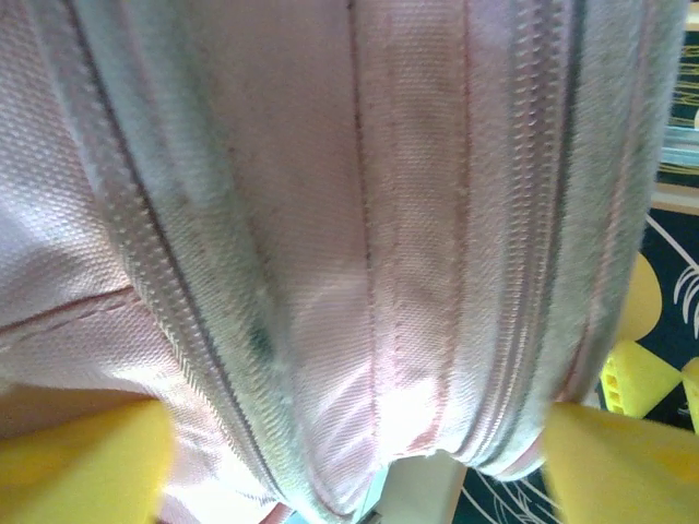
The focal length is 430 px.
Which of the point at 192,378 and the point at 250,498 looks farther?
the point at 250,498

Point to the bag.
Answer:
[382,218]

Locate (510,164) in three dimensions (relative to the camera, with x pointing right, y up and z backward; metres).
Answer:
(0.028, 0.017, -0.073)

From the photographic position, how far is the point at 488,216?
7.9 cm

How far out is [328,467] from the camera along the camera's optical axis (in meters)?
0.107

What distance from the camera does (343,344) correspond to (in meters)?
0.094

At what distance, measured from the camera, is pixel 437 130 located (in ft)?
0.244

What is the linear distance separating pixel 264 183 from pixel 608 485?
0.076 meters

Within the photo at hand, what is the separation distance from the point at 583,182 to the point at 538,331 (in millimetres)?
31

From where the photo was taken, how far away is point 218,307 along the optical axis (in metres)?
0.074

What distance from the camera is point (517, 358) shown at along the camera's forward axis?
0.092 meters

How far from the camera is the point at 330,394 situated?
0.097 meters

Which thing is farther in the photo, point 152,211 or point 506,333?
point 506,333

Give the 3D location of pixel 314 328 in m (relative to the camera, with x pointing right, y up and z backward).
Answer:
(-0.007, -0.013, -0.089)

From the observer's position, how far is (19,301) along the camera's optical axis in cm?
6.6

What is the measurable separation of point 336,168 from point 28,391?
2.59 inches

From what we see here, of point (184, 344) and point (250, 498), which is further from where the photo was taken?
point (250, 498)

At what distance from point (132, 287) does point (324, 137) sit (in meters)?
0.041
